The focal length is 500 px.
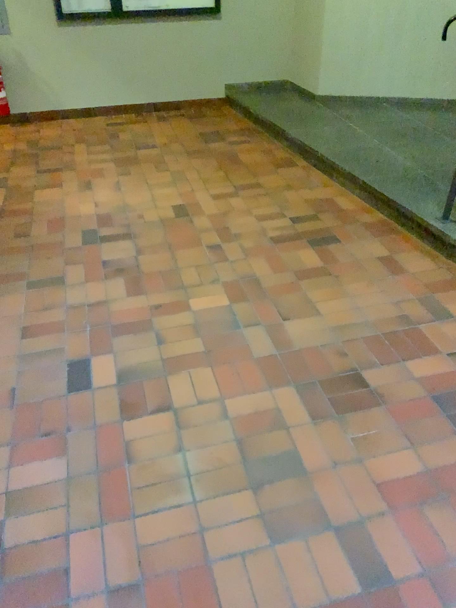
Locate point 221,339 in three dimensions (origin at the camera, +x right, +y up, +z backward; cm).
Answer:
(-3, -20, -236)

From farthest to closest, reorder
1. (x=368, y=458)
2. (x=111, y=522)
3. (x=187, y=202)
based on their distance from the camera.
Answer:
(x=187, y=202) → (x=368, y=458) → (x=111, y=522)

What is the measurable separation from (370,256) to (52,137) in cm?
330

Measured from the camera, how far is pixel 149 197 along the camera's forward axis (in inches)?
142

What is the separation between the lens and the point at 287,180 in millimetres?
3818

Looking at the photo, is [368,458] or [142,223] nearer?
[368,458]

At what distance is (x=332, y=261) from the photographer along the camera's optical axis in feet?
9.49

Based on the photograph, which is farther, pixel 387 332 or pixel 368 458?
pixel 387 332

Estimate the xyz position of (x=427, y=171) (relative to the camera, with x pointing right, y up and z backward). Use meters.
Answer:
(1.40, 0.88, -3.53)

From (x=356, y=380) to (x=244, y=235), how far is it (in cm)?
133

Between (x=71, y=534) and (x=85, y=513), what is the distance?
8 cm

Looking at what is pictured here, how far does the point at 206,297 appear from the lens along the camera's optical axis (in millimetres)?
2629

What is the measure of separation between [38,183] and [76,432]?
2.53 m

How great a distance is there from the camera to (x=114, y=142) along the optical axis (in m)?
4.57

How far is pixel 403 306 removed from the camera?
2.55 m

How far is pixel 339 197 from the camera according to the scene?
3.56m

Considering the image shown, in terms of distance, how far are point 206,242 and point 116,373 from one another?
3.86 feet

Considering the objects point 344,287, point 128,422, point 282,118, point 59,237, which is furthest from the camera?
point 282,118

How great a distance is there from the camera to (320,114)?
470 centimetres

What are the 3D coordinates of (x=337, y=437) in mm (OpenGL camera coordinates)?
(412, -521, -1887)

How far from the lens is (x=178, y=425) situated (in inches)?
76.6

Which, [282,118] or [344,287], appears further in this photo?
[282,118]

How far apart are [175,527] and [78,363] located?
0.91 metres
